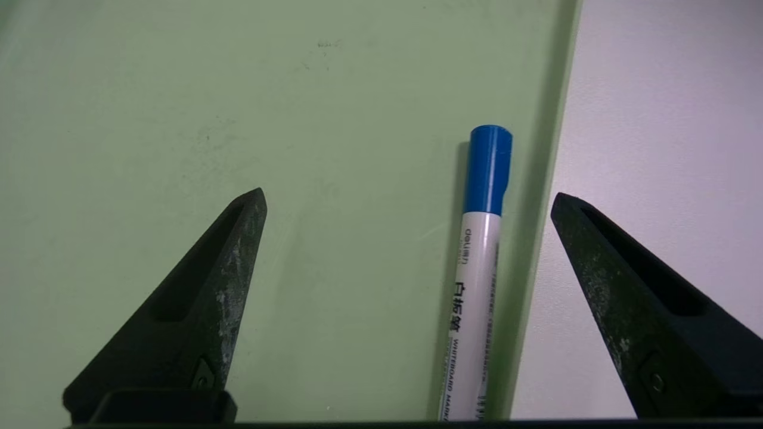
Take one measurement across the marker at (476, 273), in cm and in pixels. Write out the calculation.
Real span ≈ 1.5 cm
Edge pixels: (456, 271), (495, 275)
Span in the image = sqrt((495 - 456)^2 + (275 - 271)^2) = 39 px
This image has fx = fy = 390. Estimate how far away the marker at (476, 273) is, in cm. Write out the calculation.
Distance from the camera = focal length * real span / span in the image = 390 * 1.5 / 39 = 15.0 cm
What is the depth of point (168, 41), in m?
0.186
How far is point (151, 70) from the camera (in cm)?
18.3
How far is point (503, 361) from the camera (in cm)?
15.1
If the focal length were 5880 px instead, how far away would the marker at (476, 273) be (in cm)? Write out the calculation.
Distance from the camera = focal length * real span / span in the image = 5880 * 1.5 / 39 = 226.2 cm
